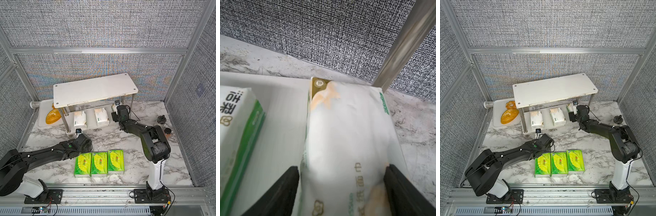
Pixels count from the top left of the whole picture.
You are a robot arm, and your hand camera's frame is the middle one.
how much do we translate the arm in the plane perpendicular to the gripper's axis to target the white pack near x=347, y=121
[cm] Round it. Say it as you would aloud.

Zero centimetres to the right / three centimetres up

